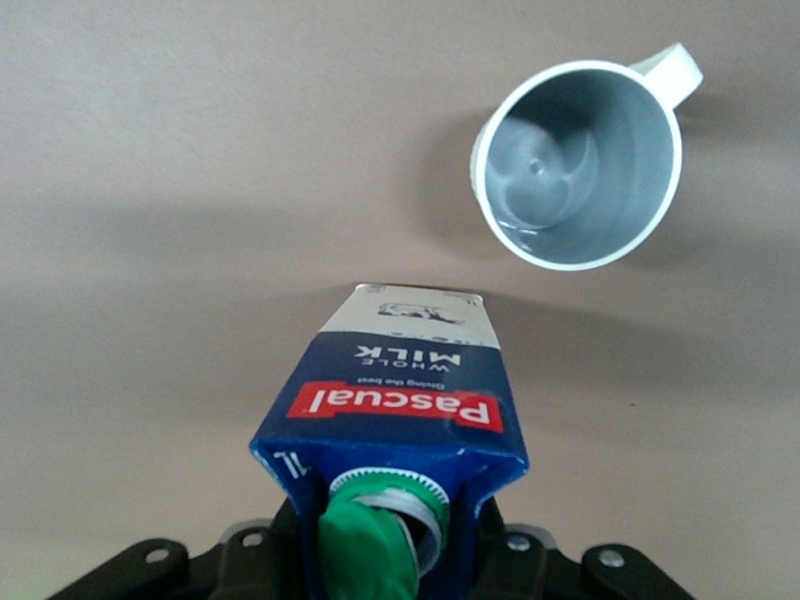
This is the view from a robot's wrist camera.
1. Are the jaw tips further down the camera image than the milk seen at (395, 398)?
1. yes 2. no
1
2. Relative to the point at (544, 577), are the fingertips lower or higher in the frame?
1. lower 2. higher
2
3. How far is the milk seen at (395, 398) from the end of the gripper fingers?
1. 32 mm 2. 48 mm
2
